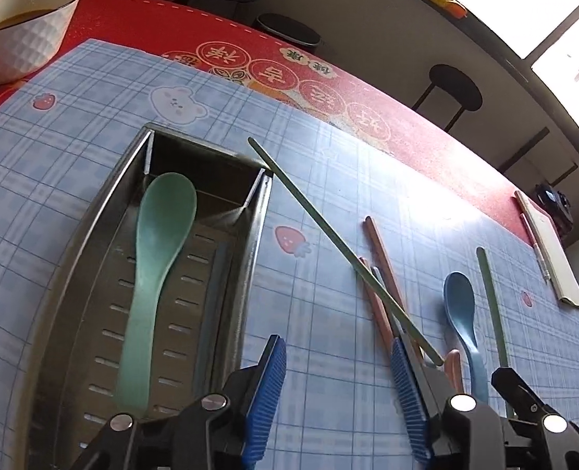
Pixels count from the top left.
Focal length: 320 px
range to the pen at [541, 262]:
17.1in
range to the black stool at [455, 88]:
40.0in
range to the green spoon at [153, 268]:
6.7in
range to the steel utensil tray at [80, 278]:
5.4in
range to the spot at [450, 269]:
12.0in
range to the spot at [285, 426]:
6.3in
